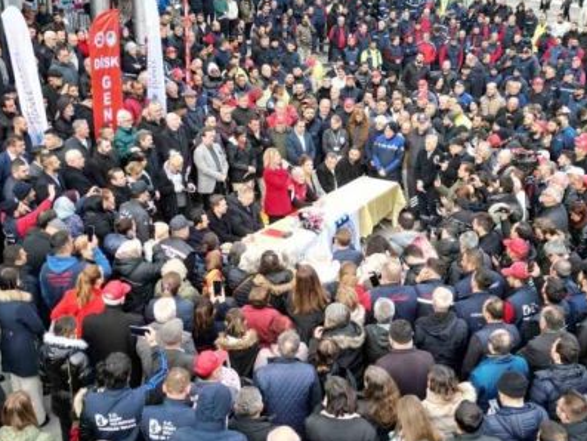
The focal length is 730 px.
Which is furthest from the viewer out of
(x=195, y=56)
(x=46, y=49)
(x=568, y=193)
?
(x=195, y=56)

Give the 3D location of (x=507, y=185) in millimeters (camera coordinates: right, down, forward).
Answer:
(2630, -426, 8888)

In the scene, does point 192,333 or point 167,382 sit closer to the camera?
point 167,382

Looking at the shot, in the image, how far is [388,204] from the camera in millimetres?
11121

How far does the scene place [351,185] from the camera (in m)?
11.1

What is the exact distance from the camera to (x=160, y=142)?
10.2 metres

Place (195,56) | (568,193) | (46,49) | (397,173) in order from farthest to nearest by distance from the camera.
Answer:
(195,56)
(46,49)
(397,173)
(568,193)

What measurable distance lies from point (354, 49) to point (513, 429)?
51.9ft

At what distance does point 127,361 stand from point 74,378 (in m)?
0.92

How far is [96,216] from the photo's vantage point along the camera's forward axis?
300 inches

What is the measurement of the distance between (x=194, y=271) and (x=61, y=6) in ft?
55.7

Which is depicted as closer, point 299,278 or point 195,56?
point 299,278

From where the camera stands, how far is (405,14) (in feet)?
71.2

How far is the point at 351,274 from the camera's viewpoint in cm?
630

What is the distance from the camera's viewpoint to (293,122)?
1159 centimetres

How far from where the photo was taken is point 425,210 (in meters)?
11.4

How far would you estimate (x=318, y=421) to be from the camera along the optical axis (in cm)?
450

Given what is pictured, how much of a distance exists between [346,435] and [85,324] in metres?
2.34

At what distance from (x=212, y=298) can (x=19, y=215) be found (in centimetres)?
268

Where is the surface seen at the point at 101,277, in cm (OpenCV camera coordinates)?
(-156, 46, 601)

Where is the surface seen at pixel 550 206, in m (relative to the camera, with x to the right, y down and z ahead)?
(2.91, -0.16, 8.18)

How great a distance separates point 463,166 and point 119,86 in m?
4.98
